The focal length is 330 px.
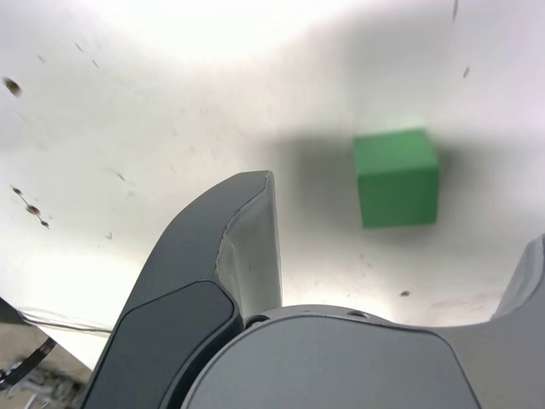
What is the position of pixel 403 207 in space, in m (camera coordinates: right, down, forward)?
(0.071, 0.001, 0.176)

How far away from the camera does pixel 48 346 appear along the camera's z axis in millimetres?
1047

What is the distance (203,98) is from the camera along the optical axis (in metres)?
0.195

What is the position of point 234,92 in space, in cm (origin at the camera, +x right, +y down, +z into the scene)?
(-2.0, -6.4, 19.0)

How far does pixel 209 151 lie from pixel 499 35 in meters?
0.167

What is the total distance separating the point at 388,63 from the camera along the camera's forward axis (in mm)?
169

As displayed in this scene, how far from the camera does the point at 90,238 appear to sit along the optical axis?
11.72 inches

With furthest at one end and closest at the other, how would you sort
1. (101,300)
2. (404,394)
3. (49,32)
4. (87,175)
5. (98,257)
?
(101,300)
(98,257)
(87,175)
(49,32)
(404,394)

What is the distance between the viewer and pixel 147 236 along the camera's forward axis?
284 mm

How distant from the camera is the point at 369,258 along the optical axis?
10.42 inches

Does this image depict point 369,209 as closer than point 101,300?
Yes

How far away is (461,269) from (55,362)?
2990 mm

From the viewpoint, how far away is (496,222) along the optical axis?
0.737 ft

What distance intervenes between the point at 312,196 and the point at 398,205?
0.068 metres

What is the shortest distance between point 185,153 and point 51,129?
9.4cm

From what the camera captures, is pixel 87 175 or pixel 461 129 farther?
pixel 87 175

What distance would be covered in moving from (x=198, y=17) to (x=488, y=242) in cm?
23.9

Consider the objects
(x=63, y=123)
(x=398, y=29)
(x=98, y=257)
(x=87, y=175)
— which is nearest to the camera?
(x=398, y=29)

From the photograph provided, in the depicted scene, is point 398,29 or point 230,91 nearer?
point 398,29

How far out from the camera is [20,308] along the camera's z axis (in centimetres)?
41.2

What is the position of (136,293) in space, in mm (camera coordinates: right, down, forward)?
(-30, 20, 76)

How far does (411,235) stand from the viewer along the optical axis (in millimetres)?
242

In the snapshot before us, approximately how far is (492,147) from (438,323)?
18.8cm
